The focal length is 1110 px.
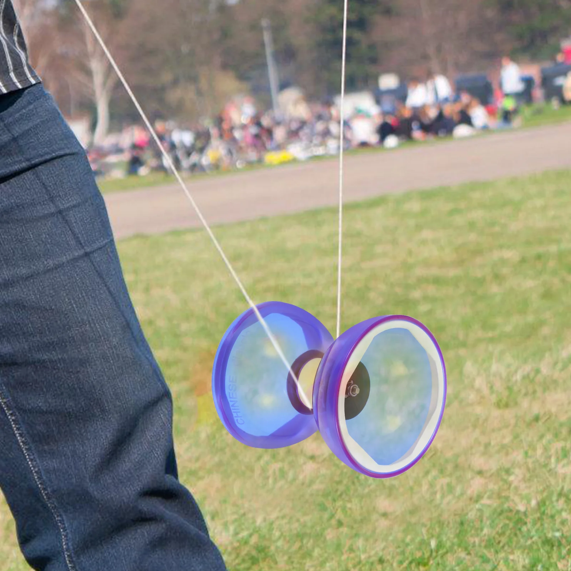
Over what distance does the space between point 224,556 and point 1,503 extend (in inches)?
39.2

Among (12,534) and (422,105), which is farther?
(422,105)

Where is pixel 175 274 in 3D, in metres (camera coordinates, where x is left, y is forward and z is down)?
(0.76, 7.64, -0.08)

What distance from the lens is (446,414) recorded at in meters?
3.75

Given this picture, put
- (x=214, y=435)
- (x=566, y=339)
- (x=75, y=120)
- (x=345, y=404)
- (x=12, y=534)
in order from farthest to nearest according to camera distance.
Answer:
(x=75, y=120), (x=566, y=339), (x=214, y=435), (x=12, y=534), (x=345, y=404)

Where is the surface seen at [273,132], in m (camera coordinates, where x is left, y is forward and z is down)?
(0.33, 29.80, -4.11)

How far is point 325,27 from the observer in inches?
2987

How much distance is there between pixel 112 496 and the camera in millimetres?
1688

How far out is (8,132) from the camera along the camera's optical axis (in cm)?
164

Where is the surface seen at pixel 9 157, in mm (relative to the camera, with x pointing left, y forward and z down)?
(409, 1643, -190)

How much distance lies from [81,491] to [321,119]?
3024 centimetres

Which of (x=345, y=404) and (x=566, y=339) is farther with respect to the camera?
(x=566, y=339)

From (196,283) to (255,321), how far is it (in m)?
4.86

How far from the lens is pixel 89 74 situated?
6788 centimetres

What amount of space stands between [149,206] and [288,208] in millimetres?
3887

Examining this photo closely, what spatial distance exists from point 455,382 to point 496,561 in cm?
153

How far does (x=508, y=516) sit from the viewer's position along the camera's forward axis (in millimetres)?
2809

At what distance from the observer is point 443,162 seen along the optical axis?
14961 millimetres

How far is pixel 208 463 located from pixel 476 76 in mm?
38877

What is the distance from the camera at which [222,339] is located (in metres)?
2.22

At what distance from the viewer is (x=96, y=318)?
1689 mm

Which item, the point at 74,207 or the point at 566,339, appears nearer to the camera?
the point at 74,207

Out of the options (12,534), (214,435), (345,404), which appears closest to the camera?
(345,404)
